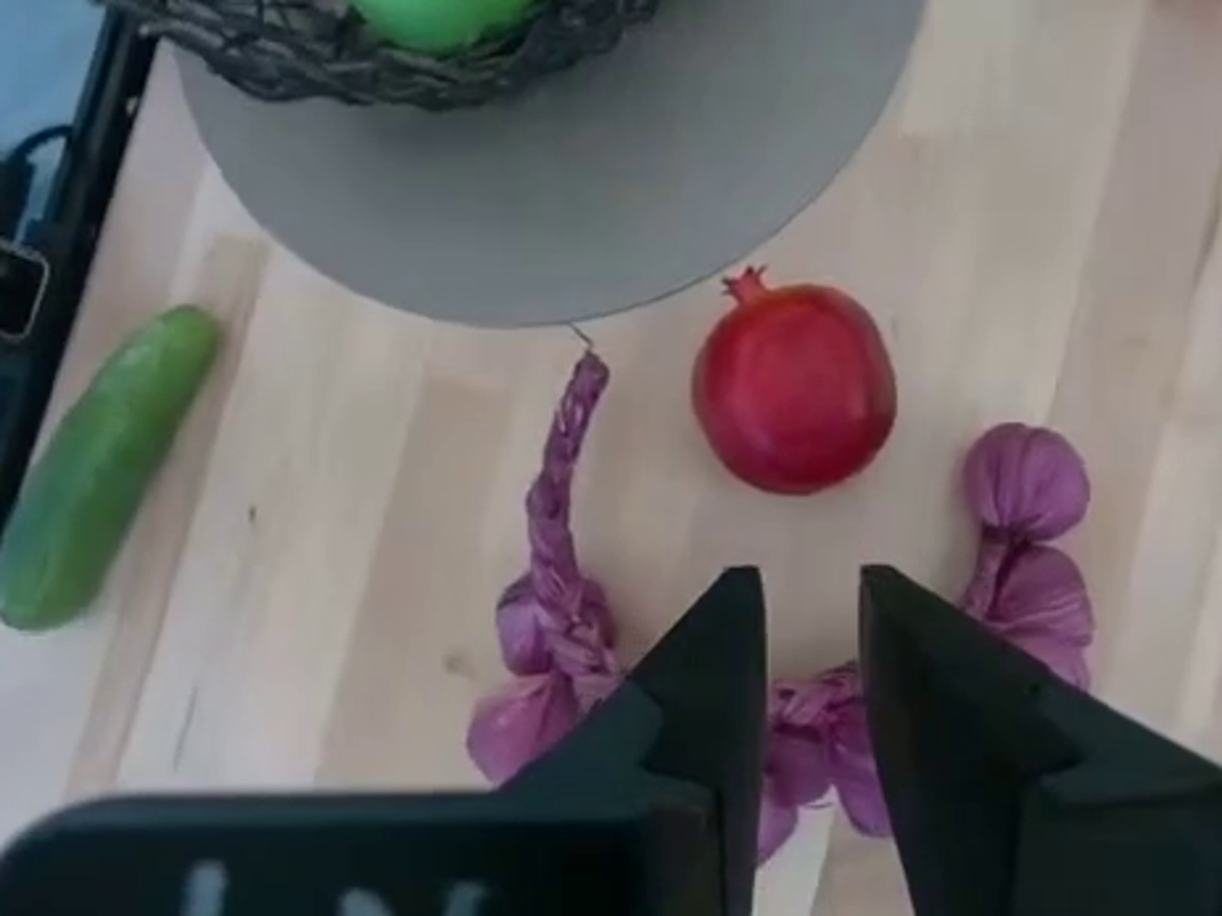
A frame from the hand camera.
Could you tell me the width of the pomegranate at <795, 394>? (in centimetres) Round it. The real-world width of the pomegranate at <795, 394> is close to 8 centimetres.
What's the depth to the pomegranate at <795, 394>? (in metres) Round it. The range from the camera to the pomegranate at <795, 394> is 0.31 metres.
